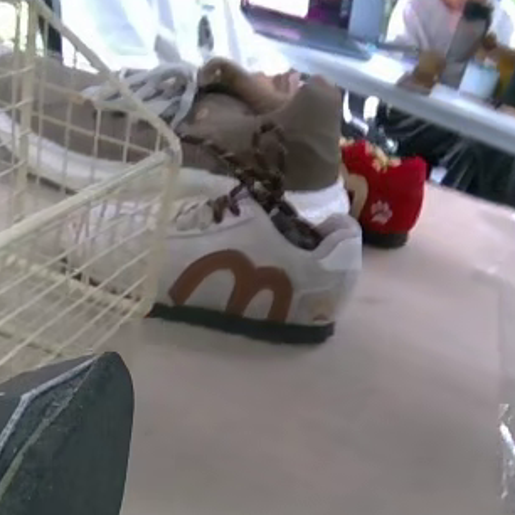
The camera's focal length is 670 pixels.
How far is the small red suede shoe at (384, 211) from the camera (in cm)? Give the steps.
Physical span ≈ 7.2 cm
Endpoints: (384, 153), (384, 246)
Span in the image = 246 - 153 = 93 px
Depth = focal length × physical span / span in the image = 670 × 7.2 / 93 = 51.9 cm
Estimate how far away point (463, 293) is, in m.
0.495
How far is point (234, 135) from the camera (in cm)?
39.4
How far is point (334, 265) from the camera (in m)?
0.357
